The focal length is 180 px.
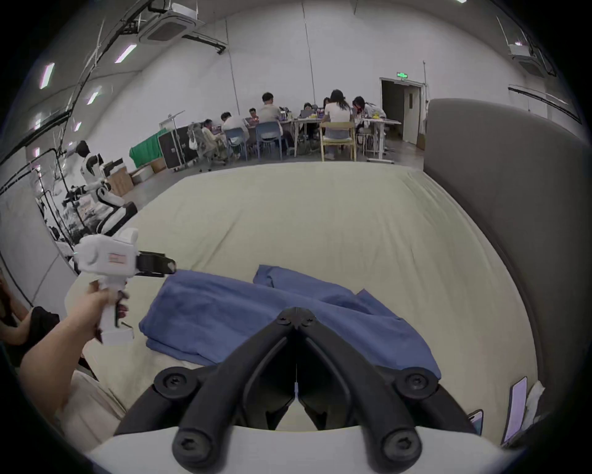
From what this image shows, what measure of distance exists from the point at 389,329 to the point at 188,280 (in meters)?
0.479

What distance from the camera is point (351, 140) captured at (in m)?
2.368

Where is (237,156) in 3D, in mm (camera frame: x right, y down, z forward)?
(-1383, -1935, 3764)

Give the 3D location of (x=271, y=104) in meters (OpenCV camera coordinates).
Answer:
(-0.424, -2.346, 2.510)

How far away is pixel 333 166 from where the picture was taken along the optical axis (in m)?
1.042

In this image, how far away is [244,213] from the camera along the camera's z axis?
668mm

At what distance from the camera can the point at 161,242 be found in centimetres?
58.5

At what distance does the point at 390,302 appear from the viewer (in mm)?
318

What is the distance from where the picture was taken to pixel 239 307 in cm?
33.5

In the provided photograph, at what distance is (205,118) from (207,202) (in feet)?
22.128

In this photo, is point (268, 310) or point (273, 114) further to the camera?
point (273, 114)

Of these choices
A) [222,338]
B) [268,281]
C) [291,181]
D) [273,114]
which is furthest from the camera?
[273,114]

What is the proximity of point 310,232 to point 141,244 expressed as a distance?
75.2cm

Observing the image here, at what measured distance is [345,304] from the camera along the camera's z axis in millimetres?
317

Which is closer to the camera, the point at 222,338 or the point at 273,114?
the point at 222,338

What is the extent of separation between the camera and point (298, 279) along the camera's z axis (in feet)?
1.244

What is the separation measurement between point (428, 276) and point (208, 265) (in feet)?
1.933

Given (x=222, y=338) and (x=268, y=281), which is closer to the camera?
(x=222, y=338)

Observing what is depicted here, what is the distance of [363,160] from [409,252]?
9.871 ft

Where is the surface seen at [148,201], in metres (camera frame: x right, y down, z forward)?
(-3.019, -0.727, 2.723)

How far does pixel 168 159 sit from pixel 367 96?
20.805 ft

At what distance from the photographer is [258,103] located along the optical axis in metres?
4.616

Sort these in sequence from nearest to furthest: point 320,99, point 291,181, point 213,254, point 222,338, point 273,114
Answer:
point 222,338 → point 213,254 → point 291,181 → point 273,114 → point 320,99
